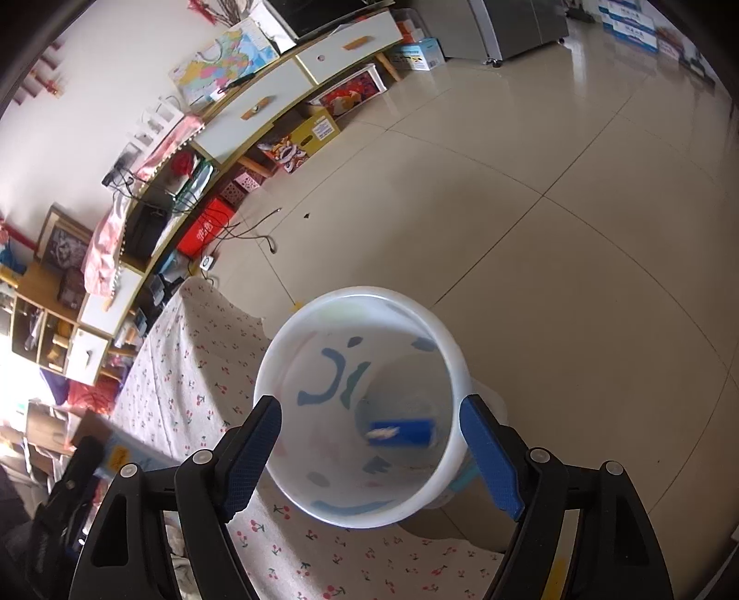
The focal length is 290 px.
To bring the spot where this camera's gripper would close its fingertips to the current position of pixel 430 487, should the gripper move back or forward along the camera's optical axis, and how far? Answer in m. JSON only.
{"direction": "forward", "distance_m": 0.026}

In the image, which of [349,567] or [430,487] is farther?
[349,567]

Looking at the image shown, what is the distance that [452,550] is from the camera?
0.247 metres

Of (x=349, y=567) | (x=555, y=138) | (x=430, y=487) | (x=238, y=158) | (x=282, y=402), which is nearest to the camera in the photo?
(x=430, y=487)

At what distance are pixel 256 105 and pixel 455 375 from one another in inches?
43.51

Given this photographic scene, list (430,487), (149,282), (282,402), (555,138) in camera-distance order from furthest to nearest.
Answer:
(149,282) → (555,138) → (282,402) → (430,487)

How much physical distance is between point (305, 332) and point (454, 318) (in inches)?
13.02

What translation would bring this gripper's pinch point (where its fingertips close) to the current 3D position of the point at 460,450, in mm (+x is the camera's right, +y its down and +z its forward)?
(53, 40, 27)

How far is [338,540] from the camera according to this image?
0.666 ft

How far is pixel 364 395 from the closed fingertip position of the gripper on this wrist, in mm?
254

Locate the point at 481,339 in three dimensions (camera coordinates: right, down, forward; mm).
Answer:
(194, 25, 477)

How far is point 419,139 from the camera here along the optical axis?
73.1cm

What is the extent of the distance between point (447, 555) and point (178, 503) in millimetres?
319

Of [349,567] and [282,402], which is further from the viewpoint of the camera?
[282,402]

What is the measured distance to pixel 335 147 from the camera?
90.5cm

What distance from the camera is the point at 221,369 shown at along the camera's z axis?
30.4 cm

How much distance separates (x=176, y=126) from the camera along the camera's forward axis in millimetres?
667

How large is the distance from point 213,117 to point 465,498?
1272 mm

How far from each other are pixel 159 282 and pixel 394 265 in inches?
39.29

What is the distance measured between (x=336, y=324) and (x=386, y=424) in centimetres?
15.9

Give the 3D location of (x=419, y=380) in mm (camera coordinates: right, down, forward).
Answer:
(60, 69, 352)

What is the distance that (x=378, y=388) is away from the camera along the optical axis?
372mm

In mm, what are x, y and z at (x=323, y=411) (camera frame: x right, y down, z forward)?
(-56, 100, 313)

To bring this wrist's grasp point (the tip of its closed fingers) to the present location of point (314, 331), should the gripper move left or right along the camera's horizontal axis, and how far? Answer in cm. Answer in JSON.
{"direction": "left", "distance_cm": 5.4}

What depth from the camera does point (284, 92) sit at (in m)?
0.753

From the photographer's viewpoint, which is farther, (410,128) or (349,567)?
(410,128)

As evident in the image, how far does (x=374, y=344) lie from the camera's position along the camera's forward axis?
31.9cm
